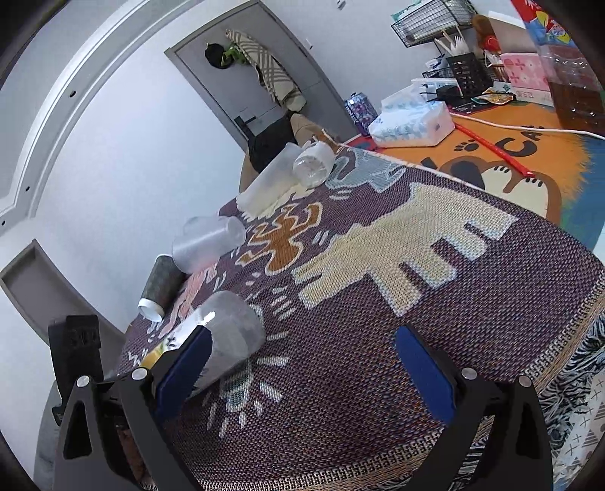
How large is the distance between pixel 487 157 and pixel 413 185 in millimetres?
121

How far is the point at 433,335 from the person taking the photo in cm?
12.1

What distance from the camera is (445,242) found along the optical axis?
6.31 inches

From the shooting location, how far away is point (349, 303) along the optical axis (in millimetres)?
183

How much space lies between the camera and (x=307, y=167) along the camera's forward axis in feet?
1.346

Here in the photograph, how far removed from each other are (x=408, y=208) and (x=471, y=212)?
0.071 metres

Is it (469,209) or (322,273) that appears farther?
(322,273)

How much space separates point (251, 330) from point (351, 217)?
17.3 cm

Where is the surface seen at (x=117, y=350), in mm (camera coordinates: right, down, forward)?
(-2223, 1099, 1962)

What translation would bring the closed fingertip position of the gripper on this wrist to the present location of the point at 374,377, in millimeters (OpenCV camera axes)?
(43, 37, -3)

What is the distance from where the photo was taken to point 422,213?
20.0 cm

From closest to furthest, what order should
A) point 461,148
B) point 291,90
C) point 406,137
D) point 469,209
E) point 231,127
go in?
point 469,209 → point 461,148 → point 406,137 → point 291,90 → point 231,127

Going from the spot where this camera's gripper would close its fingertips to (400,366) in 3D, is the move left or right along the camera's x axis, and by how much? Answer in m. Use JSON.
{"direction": "right", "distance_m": 0.057}

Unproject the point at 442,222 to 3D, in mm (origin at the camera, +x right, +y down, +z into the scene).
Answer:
(123, -32, 176)

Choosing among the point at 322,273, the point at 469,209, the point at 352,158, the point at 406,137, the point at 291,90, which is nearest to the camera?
the point at 469,209

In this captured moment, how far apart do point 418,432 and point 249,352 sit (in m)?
0.149

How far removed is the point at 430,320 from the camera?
130mm

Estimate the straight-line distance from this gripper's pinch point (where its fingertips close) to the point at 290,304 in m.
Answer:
0.096

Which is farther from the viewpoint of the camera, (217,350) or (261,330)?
(261,330)

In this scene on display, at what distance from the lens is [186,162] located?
1613 millimetres

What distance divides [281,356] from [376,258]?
0.387ft

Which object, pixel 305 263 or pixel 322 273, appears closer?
pixel 322 273

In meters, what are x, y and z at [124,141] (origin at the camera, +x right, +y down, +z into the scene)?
(-1.526, -1.011, 1.369)

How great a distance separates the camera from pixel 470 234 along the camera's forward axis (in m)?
0.148

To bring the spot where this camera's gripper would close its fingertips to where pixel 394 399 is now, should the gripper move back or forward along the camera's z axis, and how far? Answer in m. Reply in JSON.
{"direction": "back", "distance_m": 0.022}

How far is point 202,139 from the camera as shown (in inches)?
61.14

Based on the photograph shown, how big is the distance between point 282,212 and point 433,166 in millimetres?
277
